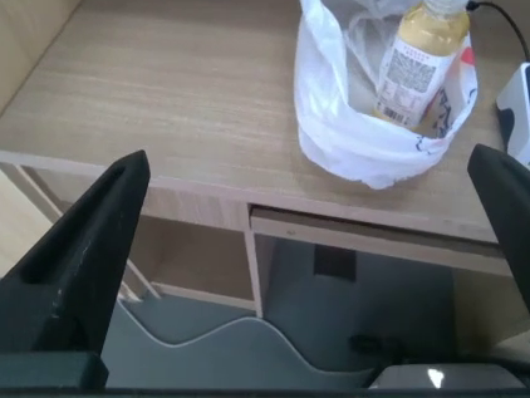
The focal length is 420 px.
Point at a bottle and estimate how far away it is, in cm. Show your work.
Location: (435, 25)
Edges: (397, 34), (451, 61)
Size in pixels = √((451 − 397)² + (61 − 34)²) = 60 px
True size ≈ 5.7 cm
Depth = focal length × true size ÷ size in pixels = 420 × 5.7 ÷ 60 = 39.9 cm
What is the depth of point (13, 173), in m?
0.54
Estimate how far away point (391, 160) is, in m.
0.39
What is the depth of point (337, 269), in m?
1.11
